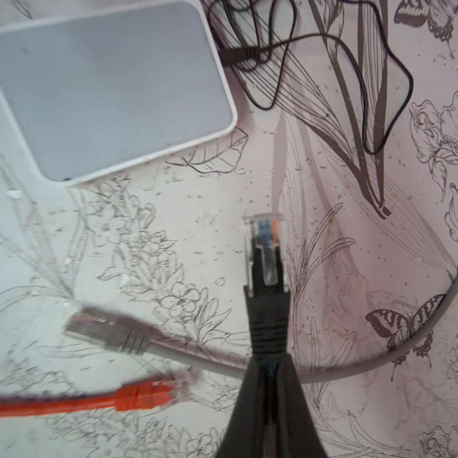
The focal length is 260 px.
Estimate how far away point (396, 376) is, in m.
0.23
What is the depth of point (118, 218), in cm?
15.4
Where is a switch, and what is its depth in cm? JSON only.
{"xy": [107, 90], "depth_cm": 12.9}
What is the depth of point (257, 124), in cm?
17.5
